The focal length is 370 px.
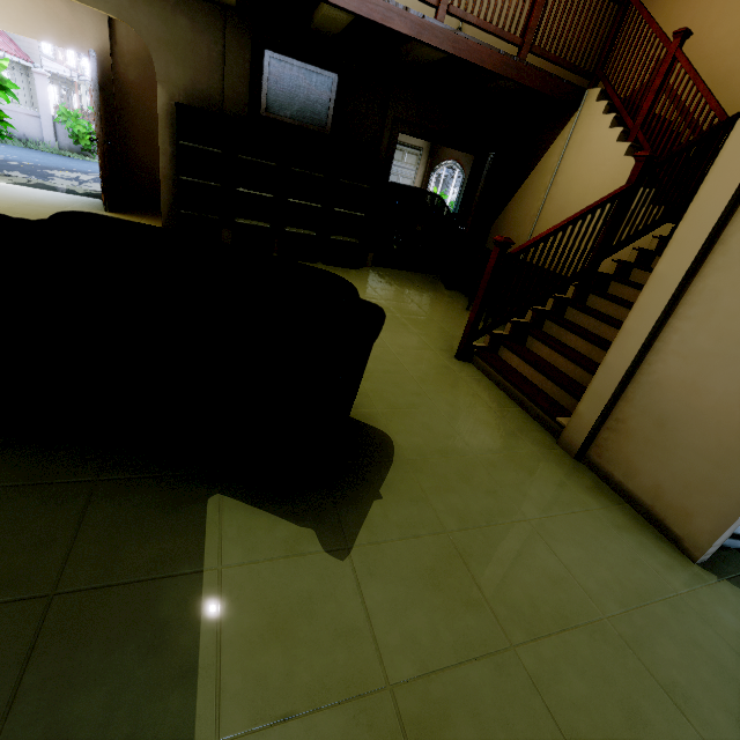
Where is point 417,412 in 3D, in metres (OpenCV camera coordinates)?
(0.34, 0.30, 2.66)

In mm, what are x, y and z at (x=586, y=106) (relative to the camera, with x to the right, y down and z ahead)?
(2831, -3435, 4832)

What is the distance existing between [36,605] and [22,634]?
8 centimetres

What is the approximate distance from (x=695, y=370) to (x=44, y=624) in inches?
116

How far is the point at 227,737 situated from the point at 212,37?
6.40 meters

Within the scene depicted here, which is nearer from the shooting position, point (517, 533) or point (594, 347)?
point (517, 533)

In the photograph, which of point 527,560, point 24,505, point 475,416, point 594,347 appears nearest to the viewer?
point 24,505

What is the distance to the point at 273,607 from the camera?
1301 mm

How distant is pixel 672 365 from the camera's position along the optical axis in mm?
2057

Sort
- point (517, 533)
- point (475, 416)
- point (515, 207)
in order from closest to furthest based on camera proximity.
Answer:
point (517, 533) → point (475, 416) → point (515, 207)

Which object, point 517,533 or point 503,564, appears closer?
point 503,564

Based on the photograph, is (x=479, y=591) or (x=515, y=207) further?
(x=515, y=207)

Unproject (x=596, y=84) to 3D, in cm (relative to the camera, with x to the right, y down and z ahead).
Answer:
(295, -372, 483)

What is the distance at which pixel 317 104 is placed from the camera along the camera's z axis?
5184mm

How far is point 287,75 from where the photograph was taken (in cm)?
492

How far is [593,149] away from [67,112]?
17.1m

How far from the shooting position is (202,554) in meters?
1.41

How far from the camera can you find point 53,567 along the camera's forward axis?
49.7 inches

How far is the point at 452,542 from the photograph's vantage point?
1715 mm

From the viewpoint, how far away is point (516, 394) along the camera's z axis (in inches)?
123

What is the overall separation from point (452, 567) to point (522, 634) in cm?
33

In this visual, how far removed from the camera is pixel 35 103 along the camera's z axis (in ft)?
82.8

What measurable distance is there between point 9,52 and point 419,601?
35.0 meters
